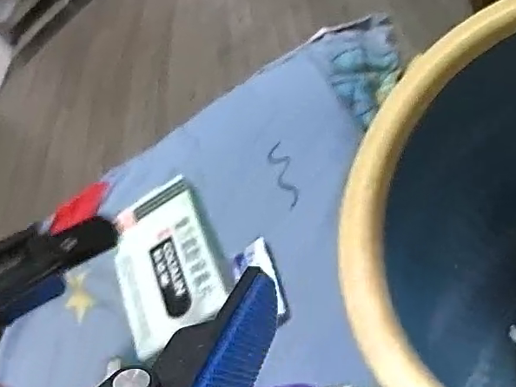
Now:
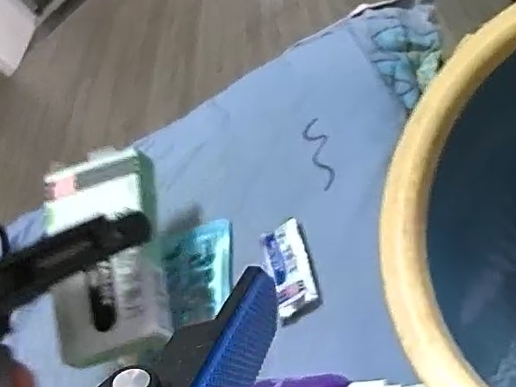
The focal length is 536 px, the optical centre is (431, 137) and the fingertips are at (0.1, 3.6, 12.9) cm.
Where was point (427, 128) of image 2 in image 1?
[380, 146]
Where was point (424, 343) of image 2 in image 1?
[383, 350]
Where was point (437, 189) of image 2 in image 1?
[393, 204]
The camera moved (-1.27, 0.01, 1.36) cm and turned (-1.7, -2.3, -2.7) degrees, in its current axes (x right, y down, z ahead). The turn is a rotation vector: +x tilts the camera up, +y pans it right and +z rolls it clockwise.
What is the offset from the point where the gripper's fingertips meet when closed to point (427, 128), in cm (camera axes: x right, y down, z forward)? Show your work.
Same point in image 1: (380, 146)
Lens distortion: small
With the camera's turn undone = (380, 146) rotated by (1.7, 2.3, 2.7) degrees = (402, 128)
Disparity in x = 402 − 427 = -25 px
Pixels from centre = 402 − 431 = -29 px
Depth = (focal length × move right − pixels from centre × move ahead) ÷ disparity = (536 × (-1.27) − (-29) × 1.36) ÷ (-25) = (-680.72 − (-39.44)) ÷ (-25) = -641.28 ÷ (-25) = 25.7 cm
Right of the camera = (x − centre x) × depth ÷ focal length = (427 − 431) × 25.7 ÷ 536 = -0.2 cm
Down from the camera = (y − centre y) × depth ÷ focal length = (128 − 137) × 25.7 ÷ 536 = -0.4 cm
Offset = (right, down, depth) − fingertips = (-0.2, -0.4, 25.7) − (0.1, 3.6, 12.9) = (-0.3, -4.0, 12.8) cm
Would closing now pinch that exact spot? no
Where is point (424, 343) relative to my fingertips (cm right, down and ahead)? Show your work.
Same point in image 1: (383, 350)
Lens distortion: too large to triangulate
Depth by eye ≈ 20.1 cm
Right of the camera ≈ -0.3 cm
Down from the camera ≈ 8.2 cm
Offset = (right, down, depth) − fingertips = (-0.3, 8.2, 20.1) − (0.1, 3.6, 12.9) = (-0.4, 4.6, 7.2) cm
Would closing now pinch that exact spot? no
